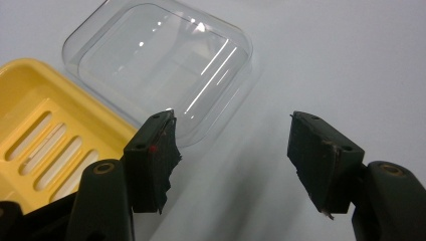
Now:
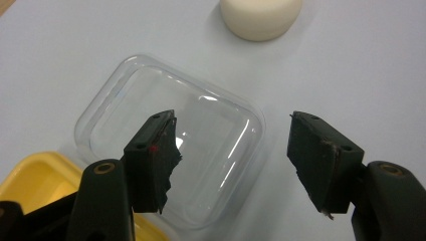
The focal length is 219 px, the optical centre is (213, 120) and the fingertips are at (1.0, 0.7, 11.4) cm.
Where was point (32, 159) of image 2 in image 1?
[21, 62]
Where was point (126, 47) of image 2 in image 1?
out of view
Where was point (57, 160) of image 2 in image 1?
[48, 70]
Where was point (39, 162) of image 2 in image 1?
[29, 67]
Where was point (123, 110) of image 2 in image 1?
[115, 41]
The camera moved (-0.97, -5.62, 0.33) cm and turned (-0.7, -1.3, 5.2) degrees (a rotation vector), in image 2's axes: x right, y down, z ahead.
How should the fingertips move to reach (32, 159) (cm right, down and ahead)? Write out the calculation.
In image 1: (21, 62)
Lens distortion: small
Without the rotation = (21, 62) rotated by (0.7, 1.3, -5.2) degrees = (25, 77)
Parallax in y = 77 - 159 = -82 px
Pixels from centre = 77 - 120 = -43 px
Depth = (focal length * move down - pixels from centre * move ahead) / parallax = (219 * (-5.62) - (-43) * 0.33) / (-82) = (-1230.78 - (-14.19)) / (-82) = -1216.59 / (-82) = 14.8 cm
Right of the camera = (x - centre x) * depth / focal length = (32 - 213) * 14.8 / 219 = -12.2 cm
Down from the camera = (y - centre y) * depth / focal length = (159 - 120) * 14.8 / 219 = 2.6 cm
From the fingertips = (right, down, depth) - fingertips = (-12.2, 2.6, 14.8) - (1.0, 0.7, 11.4) = (-13.2, 1.9, 3.4) cm
Between the fingers? no
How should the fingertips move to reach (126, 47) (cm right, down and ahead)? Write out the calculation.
In image 1: out of view, so can't triangulate
Depth ≈ 21.5 cm
Right of the camera = (x - centre x) * depth / focal length = (126 - 213) * 21.5 / 219 = -8.5 cm
Down from the camera = (y - centre y) * depth / focal length = (47 - 120) * 21.5 / 219 = -7.2 cm
From the fingertips = (right, down, depth) - fingertips = (-8.5, -7.2, 21.5) - (1.0, 0.7, 11.4) = (-9.5, -7.9, 10.1) cm
Between the fingers? no
